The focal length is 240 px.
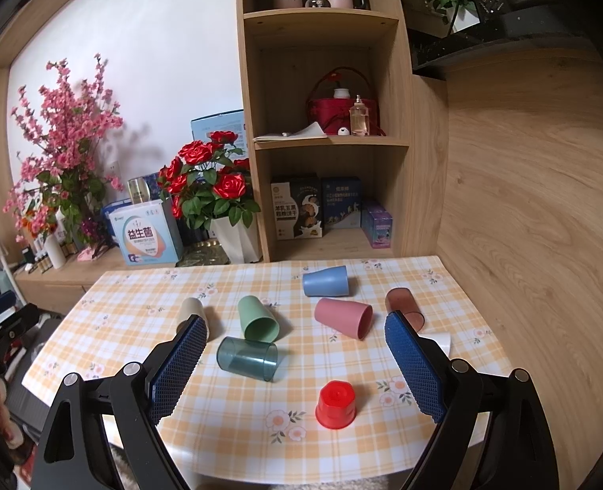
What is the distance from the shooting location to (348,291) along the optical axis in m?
0.555

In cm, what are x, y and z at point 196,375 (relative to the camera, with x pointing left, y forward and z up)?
(19.9, 39.1, -24.7)

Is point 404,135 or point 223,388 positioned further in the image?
point 404,135

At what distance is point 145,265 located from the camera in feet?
2.752

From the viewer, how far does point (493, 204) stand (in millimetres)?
418

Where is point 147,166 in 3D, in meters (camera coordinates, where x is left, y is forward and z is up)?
(0.715, 0.946, 0.375)

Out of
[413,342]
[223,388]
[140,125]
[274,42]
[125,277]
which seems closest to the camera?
[413,342]

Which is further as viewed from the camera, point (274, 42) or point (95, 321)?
point (274, 42)

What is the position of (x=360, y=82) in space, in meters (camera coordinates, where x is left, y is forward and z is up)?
(-0.220, 0.737, 0.593)

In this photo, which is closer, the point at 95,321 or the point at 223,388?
the point at 223,388

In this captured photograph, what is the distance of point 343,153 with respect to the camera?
925 mm

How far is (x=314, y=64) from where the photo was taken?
0.744 metres

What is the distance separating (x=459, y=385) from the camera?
6.0 centimetres

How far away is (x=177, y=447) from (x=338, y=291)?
0.465 metres

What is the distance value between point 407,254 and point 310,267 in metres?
0.312

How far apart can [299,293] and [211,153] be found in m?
0.413

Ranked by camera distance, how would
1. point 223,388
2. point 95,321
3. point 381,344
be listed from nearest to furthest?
point 223,388
point 381,344
point 95,321

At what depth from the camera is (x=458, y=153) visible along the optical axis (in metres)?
0.529

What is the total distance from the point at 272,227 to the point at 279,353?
0.475 meters

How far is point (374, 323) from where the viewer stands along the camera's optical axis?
1.623ft

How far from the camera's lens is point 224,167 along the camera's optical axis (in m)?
0.645

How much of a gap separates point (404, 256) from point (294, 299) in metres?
0.384

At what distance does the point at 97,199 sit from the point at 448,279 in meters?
1.577
